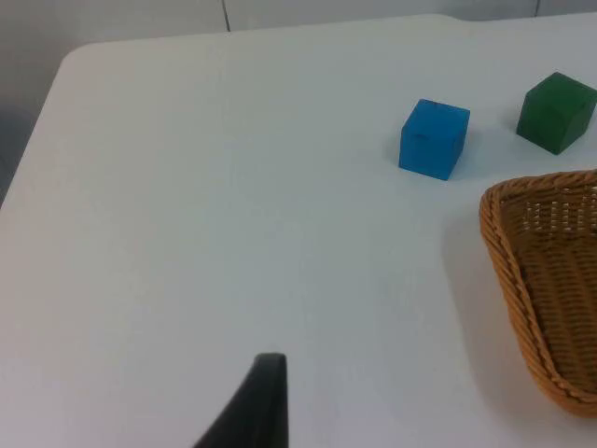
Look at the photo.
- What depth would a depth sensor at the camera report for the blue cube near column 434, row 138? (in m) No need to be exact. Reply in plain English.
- Roughly 0.52 m from the viewpoint.
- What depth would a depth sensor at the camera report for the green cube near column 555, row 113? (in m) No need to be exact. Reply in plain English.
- Roughly 0.53 m from the viewpoint.
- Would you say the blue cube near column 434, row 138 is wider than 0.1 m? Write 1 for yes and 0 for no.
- 0
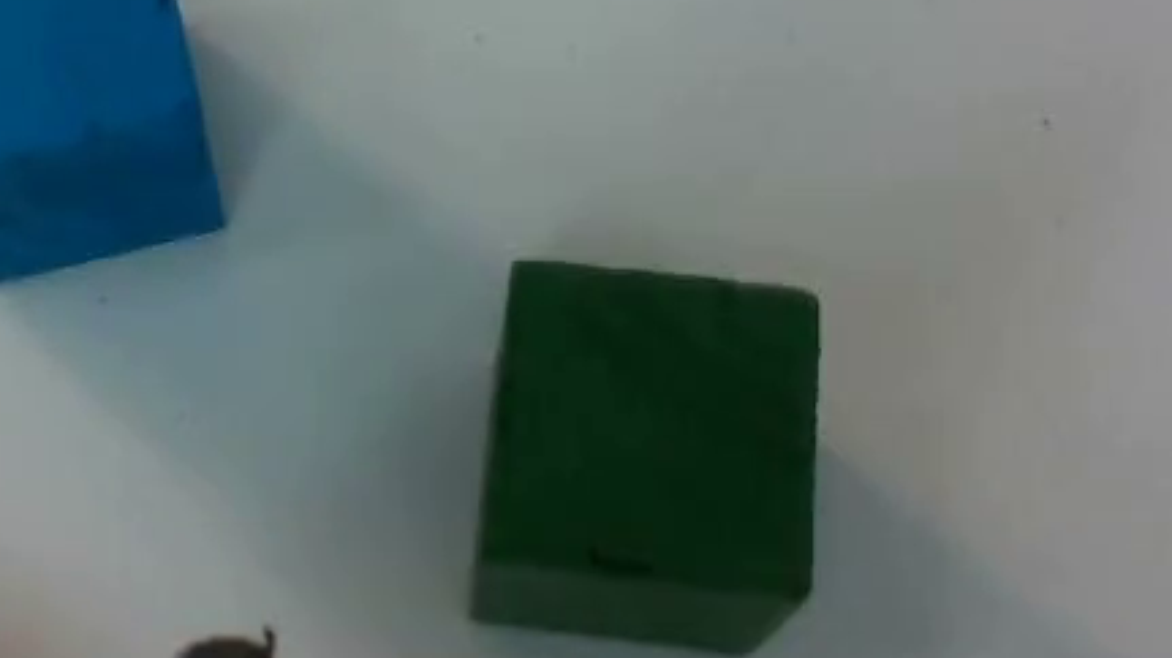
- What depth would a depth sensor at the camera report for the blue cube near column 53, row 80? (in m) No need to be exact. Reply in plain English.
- Roughly 0.27 m from the viewpoint.
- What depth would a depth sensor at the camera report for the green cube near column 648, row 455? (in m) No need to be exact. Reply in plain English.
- Roughly 0.24 m from the viewpoint.
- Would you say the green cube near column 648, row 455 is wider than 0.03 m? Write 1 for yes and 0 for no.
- 1
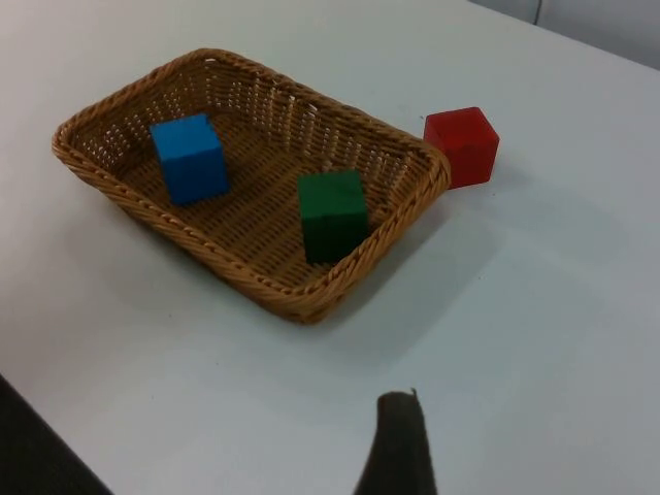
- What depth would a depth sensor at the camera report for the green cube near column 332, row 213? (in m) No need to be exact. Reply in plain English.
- Roughly 0.46 m from the viewpoint.
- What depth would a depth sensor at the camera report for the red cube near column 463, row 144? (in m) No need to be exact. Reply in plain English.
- Roughly 0.53 m from the viewpoint.
